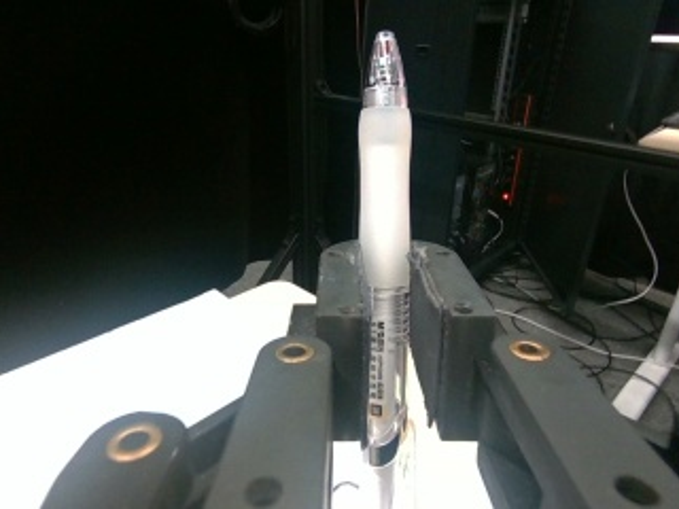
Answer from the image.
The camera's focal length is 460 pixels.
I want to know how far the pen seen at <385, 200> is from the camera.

roughly 0.084 m

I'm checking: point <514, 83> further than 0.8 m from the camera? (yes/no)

yes

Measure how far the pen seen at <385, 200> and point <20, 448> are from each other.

roughly 0.374 m

